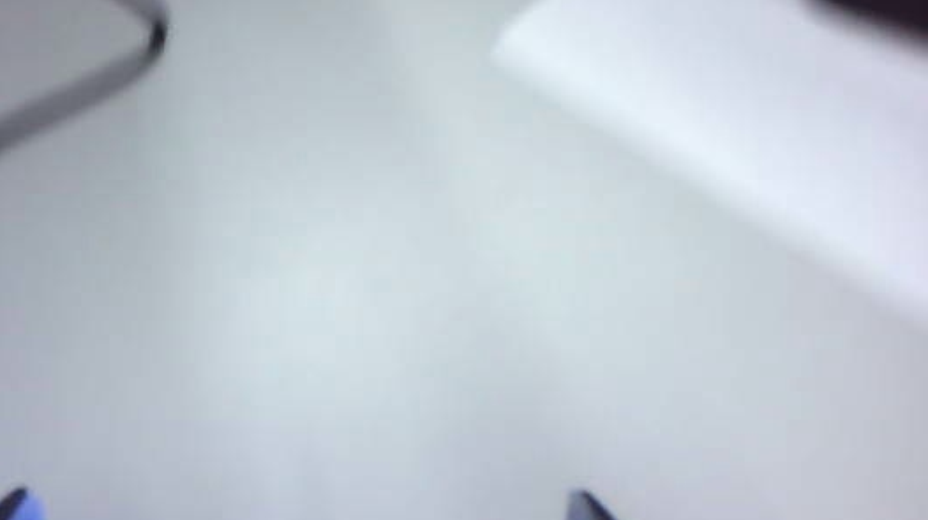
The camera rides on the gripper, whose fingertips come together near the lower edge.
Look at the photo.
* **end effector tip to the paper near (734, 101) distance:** 34.7 centimeters
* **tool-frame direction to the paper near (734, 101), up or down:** down
